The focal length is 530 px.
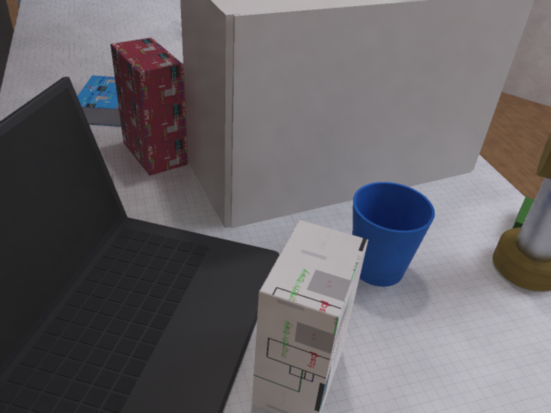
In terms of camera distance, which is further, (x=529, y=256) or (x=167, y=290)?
(x=529, y=256)

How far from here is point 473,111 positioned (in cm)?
74.0

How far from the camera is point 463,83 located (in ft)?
2.297

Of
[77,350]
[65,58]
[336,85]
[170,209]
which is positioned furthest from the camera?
[65,58]

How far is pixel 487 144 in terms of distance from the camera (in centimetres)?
264.6

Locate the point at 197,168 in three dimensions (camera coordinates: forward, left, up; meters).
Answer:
(0.750, 0.111, 0.054)

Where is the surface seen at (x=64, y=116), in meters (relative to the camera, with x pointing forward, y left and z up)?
(0.558, 0.224, 0.095)

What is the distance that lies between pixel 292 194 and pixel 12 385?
38.1 cm

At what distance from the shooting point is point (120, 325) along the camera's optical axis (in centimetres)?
53.4

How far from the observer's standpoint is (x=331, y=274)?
413 millimetres

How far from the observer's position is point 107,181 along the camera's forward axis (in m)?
0.629

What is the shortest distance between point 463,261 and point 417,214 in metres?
0.105

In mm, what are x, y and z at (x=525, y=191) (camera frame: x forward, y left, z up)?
(2337, -1109, 67)

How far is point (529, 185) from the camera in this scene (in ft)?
7.798

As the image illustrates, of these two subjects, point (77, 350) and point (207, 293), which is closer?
point (77, 350)

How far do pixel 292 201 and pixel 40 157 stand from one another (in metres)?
0.312

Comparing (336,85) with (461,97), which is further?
(461,97)

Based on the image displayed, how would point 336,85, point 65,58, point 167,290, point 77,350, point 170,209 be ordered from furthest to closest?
point 65,58 > point 170,209 > point 336,85 > point 167,290 > point 77,350

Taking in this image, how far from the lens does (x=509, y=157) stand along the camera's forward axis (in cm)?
256.1

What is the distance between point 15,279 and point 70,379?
107 mm

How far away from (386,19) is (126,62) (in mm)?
337

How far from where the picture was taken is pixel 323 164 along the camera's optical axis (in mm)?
682

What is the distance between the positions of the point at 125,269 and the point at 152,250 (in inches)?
1.63
